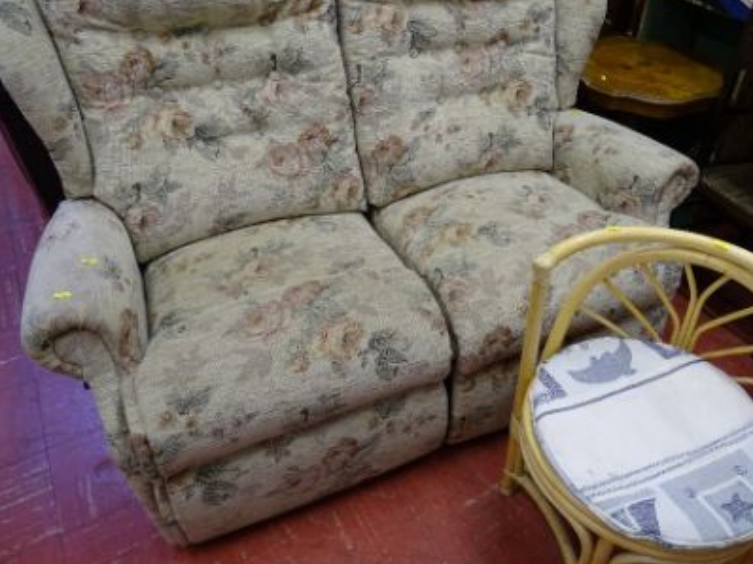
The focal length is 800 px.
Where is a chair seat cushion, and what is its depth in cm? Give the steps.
Position in the image: (279, 335)
Opposite edges: (135, 388), (426, 286)
Span in pixels = sqrt((426 - 135)^2 + (388 - 286)^2) = 308 px
Physical span ≈ 56.5 cm
Depth = focal length * physical span / span in pixels = 800 * 56.5 / 308 = 146.8 cm
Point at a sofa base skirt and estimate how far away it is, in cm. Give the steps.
Position in the image: (301, 466)
Opposite edges: (161, 527), (445, 409)
Span in pixels = sqrt((445 - 161)^2 + (527 - 409)^2) = 308 px
Physical span ≈ 57.8 cm
Depth = focal length * physical span / span in pixels = 800 * 57.8 / 308 = 150.1 cm
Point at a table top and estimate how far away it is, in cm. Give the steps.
Position in the image: (647, 78)
Opposite edges: (585, 69), (719, 91)
Span in pixels = sqrt((719 - 585)^2 + (91 - 69)^2) = 136 px
Physical span ≈ 37.6 cm
Depth = focal length * physical span / span in pixels = 800 * 37.6 / 136 = 221.2 cm
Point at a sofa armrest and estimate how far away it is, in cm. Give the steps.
Position in the image: (84, 290)
Opposite edges: (84, 377), (86, 201)
Span in pixels = sqrt((86 - 84)^2 + (377 - 201)^2) = 176 px
Physical span ≈ 30.2 cm
Depth = focal length * physical span / span in pixels = 800 * 30.2 / 176 = 137.3 cm
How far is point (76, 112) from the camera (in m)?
1.551
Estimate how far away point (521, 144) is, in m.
1.982
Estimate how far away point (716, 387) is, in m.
1.401
